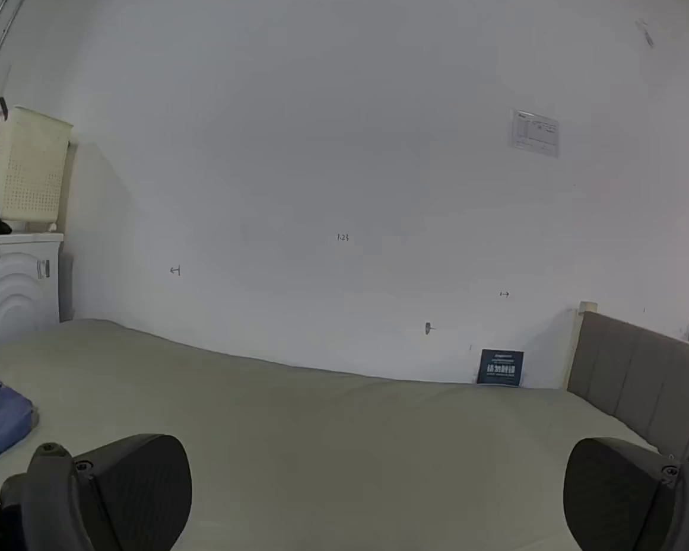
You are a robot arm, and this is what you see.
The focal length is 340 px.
| pixel (180, 44) camera depth (millimeters) | 1146 |
| distance pixel (645, 188) to pixel (252, 310) (millimeters) | 1717 |
| pixel (252, 310) depth (from camera) (millimeters) | 1194 |
| pixel (329, 279) depth (millimeters) | 1166 |
